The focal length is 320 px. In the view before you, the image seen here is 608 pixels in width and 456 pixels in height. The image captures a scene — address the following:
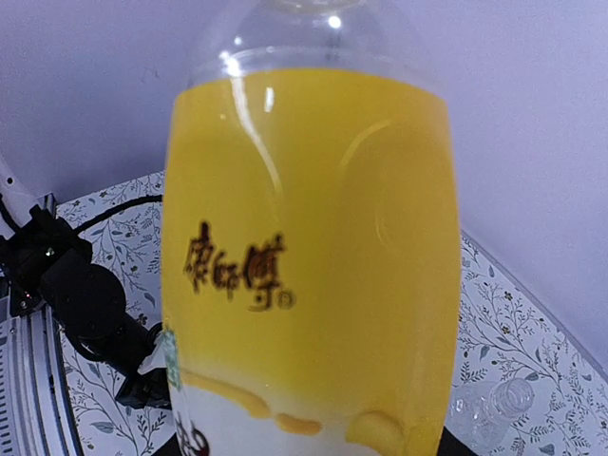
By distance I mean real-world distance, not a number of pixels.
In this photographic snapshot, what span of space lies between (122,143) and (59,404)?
53.0 centimetres

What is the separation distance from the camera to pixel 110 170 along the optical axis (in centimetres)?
63.3

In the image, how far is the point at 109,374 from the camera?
1.090ft

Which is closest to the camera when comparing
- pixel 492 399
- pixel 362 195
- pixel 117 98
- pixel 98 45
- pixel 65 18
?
pixel 362 195

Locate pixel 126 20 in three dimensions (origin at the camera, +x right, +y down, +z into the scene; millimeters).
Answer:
(-335, -387, 459)

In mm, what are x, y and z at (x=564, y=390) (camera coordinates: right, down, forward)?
(406, 257, 347)

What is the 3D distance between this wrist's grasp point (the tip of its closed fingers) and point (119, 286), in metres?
0.191

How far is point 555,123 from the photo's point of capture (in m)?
0.384

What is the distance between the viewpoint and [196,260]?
0.165 ft

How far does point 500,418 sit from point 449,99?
1.785ft

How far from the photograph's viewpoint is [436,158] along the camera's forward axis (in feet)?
0.180

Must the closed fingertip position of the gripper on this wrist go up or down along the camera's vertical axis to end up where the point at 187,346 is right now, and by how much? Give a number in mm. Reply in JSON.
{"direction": "up", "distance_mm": 32}

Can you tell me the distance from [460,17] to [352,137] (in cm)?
60.6

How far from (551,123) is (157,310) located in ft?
2.163

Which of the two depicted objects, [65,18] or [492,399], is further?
[65,18]

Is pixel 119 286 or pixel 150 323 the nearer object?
pixel 119 286

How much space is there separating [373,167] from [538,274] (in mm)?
610

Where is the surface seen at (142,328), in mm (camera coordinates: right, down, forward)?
(-165, 103, 288)

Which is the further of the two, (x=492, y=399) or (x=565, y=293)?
(x=565, y=293)

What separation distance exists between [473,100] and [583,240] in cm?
31.2

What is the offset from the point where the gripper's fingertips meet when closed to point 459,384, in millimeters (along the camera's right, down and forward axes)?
(207, 161, 274)

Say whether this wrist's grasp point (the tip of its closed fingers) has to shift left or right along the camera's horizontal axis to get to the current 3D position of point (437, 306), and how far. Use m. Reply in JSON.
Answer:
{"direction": "right", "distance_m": 0.022}

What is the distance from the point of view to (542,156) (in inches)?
16.56

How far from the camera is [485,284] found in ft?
1.640

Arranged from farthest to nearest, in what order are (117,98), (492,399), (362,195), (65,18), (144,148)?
1. (144,148)
2. (117,98)
3. (65,18)
4. (492,399)
5. (362,195)

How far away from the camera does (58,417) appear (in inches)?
10.72

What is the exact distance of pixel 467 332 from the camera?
1.408 ft
